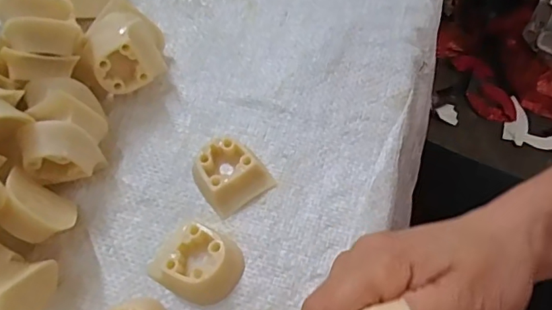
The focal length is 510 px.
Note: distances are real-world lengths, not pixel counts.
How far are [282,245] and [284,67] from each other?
12.5 centimetres

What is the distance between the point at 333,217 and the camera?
11.42 inches

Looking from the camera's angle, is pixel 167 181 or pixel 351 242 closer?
pixel 351 242

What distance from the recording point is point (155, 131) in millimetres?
329

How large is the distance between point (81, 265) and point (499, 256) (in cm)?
21.7

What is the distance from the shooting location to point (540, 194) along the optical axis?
0.23 meters

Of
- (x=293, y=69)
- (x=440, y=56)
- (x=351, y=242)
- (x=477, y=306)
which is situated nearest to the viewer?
(x=477, y=306)

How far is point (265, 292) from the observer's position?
0.27 m

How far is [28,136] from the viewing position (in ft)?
0.93

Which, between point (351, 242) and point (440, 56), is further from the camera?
point (440, 56)

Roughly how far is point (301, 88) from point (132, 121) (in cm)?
11.1

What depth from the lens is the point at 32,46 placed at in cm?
28.9

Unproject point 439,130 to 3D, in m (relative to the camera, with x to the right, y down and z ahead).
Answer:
(0.373, -0.057, 1.138)

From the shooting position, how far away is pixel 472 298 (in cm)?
17.8

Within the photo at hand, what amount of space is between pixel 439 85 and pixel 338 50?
90.6 centimetres

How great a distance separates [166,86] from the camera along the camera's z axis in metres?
0.34

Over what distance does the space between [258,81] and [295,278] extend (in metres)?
0.14

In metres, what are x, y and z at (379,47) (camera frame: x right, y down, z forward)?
(0.072, -0.074, 0.347)

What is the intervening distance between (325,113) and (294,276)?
107 millimetres

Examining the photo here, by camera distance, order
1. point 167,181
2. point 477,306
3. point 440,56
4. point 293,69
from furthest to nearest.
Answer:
point 440,56 > point 293,69 > point 167,181 > point 477,306

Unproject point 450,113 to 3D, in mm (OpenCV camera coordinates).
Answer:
(400, -94, 1142)

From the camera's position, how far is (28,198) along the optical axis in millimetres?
266

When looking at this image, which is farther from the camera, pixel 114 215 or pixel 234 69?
pixel 234 69
